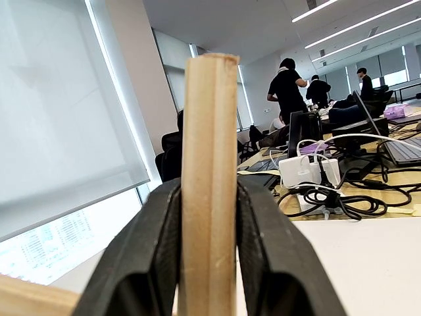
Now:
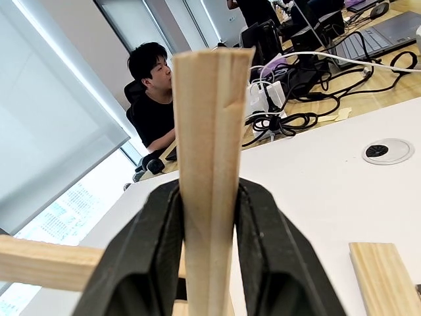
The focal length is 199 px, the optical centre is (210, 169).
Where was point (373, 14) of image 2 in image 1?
[418, 128]
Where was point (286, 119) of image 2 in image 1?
[347, 199]
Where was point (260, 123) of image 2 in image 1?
[313, 195]
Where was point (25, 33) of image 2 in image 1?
[98, 73]
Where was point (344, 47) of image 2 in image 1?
[395, 147]
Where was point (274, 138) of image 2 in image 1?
[329, 217]
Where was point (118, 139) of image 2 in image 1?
[137, 179]
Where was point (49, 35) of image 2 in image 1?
[116, 80]
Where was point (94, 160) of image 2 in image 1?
[107, 192]
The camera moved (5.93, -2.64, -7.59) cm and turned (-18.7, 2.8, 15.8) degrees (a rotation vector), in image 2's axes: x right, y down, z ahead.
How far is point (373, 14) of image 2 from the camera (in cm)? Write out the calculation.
Same point in image 1: (418, 128)
Lens distortion: small
Without the rotation = (418, 128) rotated by (18.7, -2.8, -15.8) degrees = (404, -8)
Shift in x = 404 - 373 = 31 px
Pixels from centre = 404 - 210 = 194 px
Depth = (focal length * move right - pixels from centre * move ahead) / shift = (199 * 5.93 - 194 * (-7.59)) / 31 = (1180.07 - (-1472.46)) / 31 = 2652.53 / 31 = 85.6 cm
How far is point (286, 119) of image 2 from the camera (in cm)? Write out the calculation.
Same point in image 1: (347, 199)
Lens distortion: small
Without the rotation = (347, 199) rotated by (18.7, -2.8, -15.8) degrees = (332, 97)
Shift in x = 332 - 286 = 46 px
Pixels from centre = 332 - 210 = 122 px
Depth = (focal length * move right - pixels from centre * move ahead) / shift = (199 * 5.93 - 122 * (-7.59)) / 46 = (1180.07 - (-925.98)) / 46 = 2106.05 / 46 = 45.8 cm
